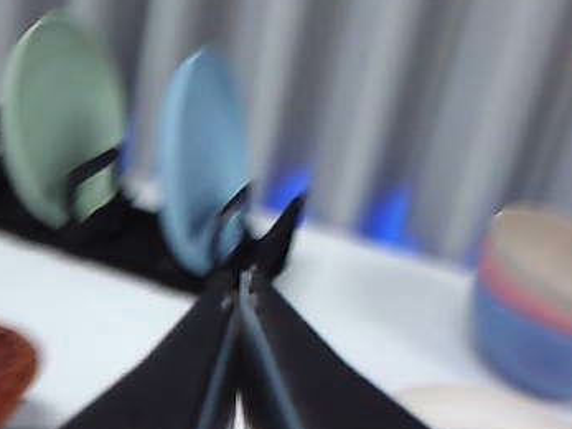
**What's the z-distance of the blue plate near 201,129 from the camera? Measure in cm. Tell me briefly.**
69.4 centimeters.

